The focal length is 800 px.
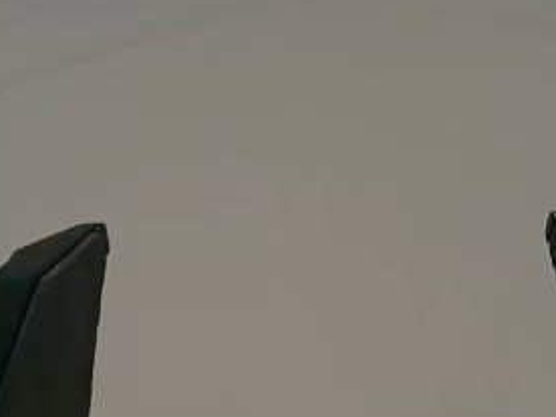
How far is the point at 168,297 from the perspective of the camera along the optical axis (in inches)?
11.12

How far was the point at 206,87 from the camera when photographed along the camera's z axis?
1.278 ft

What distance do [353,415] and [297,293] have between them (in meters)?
0.054

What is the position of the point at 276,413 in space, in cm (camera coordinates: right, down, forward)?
(0.0, 6.3, 24.2)

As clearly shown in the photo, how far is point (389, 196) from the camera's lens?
318mm

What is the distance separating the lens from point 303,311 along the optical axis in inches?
10.76

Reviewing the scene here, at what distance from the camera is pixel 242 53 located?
0.414 m

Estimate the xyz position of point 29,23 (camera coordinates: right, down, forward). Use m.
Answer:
(-0.144, -0.107, 0.459)

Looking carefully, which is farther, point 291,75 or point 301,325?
point 291,75

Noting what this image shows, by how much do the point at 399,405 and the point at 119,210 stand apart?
142 millimetres

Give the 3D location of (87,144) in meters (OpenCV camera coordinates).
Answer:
(-0.086, -0.029, 0.360)

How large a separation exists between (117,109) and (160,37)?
71mm

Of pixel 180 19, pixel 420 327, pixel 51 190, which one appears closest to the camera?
pixel 420 327

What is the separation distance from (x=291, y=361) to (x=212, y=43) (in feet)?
0.726

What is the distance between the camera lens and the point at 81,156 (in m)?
0.353

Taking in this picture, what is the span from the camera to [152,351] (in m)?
0.264

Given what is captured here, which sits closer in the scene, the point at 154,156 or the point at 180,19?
the point at 154,156

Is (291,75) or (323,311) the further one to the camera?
(291,75)

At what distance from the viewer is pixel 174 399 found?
0.815 feet

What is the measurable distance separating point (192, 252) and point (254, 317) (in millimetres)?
42

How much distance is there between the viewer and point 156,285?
0.942ft

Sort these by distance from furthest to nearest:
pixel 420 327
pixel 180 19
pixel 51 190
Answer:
pixel 180 19, pixel 51 190, pixel 420 327

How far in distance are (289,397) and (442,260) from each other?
8.0 cm
